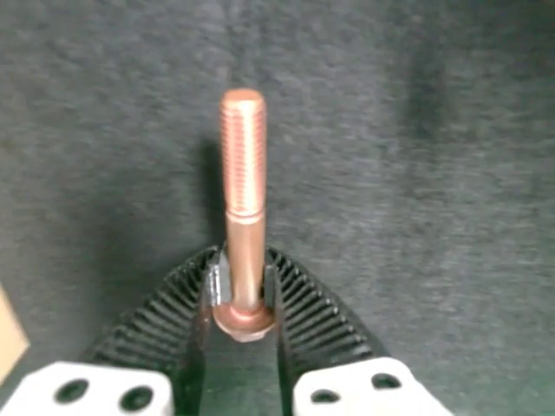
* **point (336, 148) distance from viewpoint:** 0.123 m
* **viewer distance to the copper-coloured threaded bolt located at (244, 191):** 0.098 m
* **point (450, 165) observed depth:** 0.124 m
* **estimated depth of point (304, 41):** 0.112 m
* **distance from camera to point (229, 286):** 0.120 m
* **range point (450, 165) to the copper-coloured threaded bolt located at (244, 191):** 0.069 m
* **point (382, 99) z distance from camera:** 0.117 m
